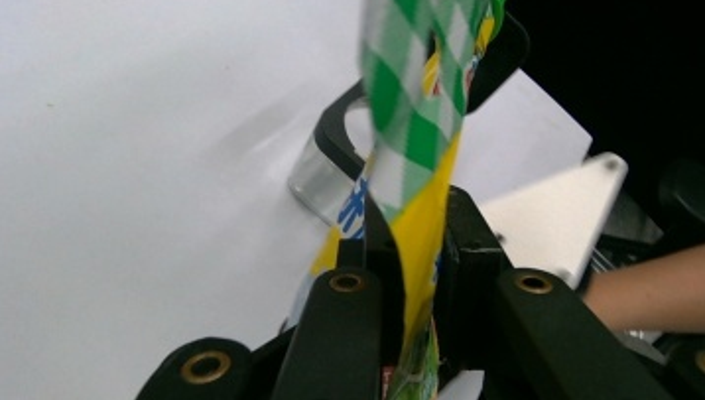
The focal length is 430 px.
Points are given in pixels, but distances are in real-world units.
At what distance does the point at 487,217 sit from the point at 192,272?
0.191 meters

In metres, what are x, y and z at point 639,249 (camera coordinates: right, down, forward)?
(0.926, 0.159, 1.331)

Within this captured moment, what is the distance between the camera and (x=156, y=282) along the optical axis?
0.871ft

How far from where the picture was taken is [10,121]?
10.78 inches

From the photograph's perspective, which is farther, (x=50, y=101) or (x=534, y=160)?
(x=534, y=160)

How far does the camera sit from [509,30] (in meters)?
0.255

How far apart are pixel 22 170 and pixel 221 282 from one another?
135 millimetres

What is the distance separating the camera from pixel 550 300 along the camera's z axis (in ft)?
0.220

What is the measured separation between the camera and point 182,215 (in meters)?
0.290

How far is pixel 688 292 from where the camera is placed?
292 millimetres

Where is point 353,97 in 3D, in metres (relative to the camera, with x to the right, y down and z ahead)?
(0.001, -0.067, 0.284)

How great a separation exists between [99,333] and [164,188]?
99 millimetres

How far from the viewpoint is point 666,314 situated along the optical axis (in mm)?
292

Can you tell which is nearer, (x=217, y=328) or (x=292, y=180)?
(x=217, y=328)

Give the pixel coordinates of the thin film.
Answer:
(416,219)

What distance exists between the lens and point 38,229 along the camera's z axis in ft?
0.833

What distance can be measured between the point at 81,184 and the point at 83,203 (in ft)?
0.045

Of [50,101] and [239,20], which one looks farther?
[239,20]
